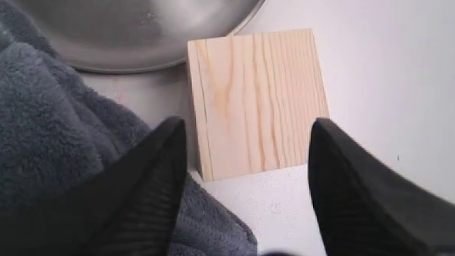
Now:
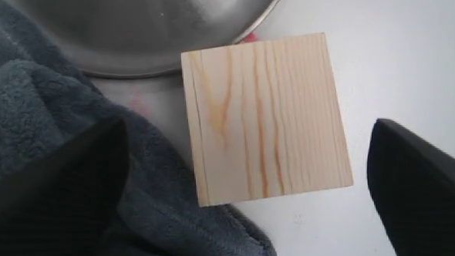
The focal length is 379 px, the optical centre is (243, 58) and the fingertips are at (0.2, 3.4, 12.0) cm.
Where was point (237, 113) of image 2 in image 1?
[239, 97]
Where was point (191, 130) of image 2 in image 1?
[196, 113]
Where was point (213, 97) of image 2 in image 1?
[217, 82]
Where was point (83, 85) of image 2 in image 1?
[78, 75]
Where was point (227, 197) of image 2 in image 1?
[229, 173]
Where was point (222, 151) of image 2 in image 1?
[225, 131]
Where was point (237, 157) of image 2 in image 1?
[238, 136]
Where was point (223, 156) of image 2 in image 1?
[226, 136]
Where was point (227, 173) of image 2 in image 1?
[230, 151]
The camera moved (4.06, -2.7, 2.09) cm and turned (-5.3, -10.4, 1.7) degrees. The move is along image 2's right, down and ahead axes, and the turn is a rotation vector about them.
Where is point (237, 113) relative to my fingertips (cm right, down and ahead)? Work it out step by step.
Match in image 1: (239, 97)
Lens distortion: small
Corrected for the turn = (239, 97) rotated by (5.3, 10.4, -1.7) degrees = (309, 61)
Parallax in x = 309 - 237 = 72 px
Pixels from centre = 309 - 243 = 66 px
Depth = (focal length * move right - pixels from centre * move ahead) / parallax = (379 * 4.06 - 66 * 2.09) / 72 = (1538.74 - 137.94) / 72 = 1400.8 / 72 = 19.5 cm
Right of the camera = (x - centre x) * depth / focal length = (237 - 243) * 19.5 / 379 = -0.3 cm
Down from the camera = (y - centre y) * depth / focal length = (113 - 58) * 19.5 / 379 = 2.8 cm
Offset = (right, down, depth) - fingertips = (-0.3, 2.8, 19.5) - (0.2, 3.4, 12.0) = (-0.5, -0.6, 7.5) cm
Between the fingers? no
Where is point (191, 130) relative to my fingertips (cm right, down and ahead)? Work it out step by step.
Match in image 1: (196, 113)
Lens distortion: small
Corrected for the turn = (196, 113) rotated by (5.3, 10.4, -1.7) degrees = (266, 78)
Parallax in x = 266 - 191 = 75 px
Pixels from centre = 266 - 243 = 23 px
Depth = (focal length * move right - pixels from centre * move ahead) / parallax = (379 * 4.06 - 23 * 2.09) / 75 = (1538.74 - 48.07) / 75 = 1490.67 / 75 = 19.9 cm
Right of the camera = (x - centre x) * depth / focal length = (191 - 243) * 19.9 / 379 = -2.7 cm
Down from the camera = (y - centre y) * depth / focal length = (130 - 58) * 19.9 / 379 = 3.8 cm
Offset = (right, down, depth) - fingertips = (-2.7, 3.8, 19.9) - (0.2, 3.4, 12.0) = (-2.9, 0.4, 7.9) cm
Between the fingers? no
